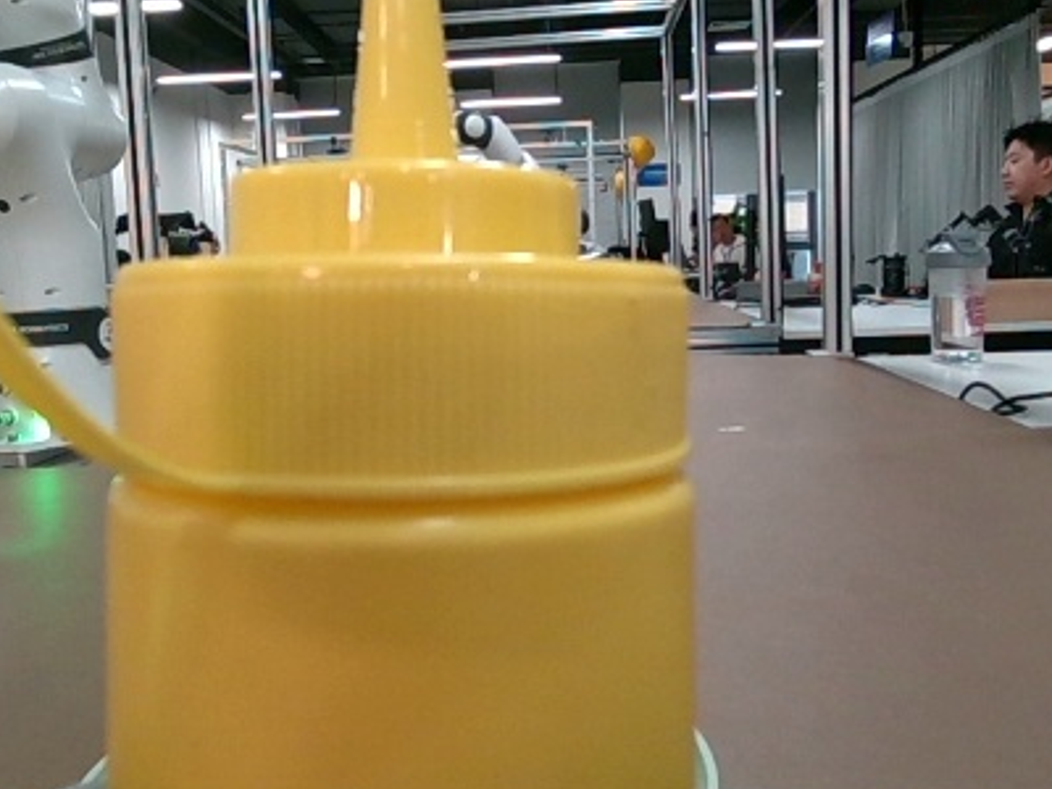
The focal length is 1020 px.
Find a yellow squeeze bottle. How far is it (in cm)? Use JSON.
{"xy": [406, 661], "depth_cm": 8.0}
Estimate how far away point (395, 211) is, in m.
0.092
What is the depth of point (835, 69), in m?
1.668
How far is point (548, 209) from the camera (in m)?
0.098
